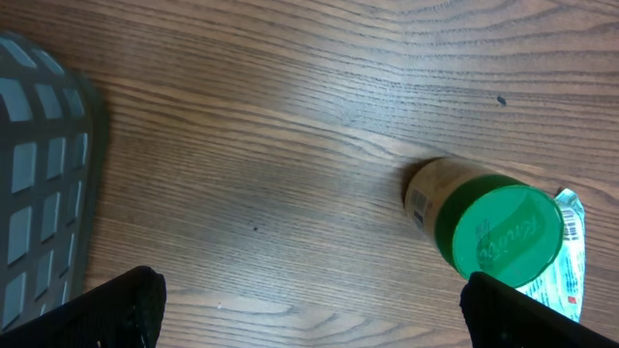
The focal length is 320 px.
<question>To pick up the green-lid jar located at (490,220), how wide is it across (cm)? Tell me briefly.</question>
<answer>Maybe 6 centimeters.</answer>
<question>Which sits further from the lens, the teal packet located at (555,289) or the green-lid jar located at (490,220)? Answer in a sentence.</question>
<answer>I think the teal packet.</answer>
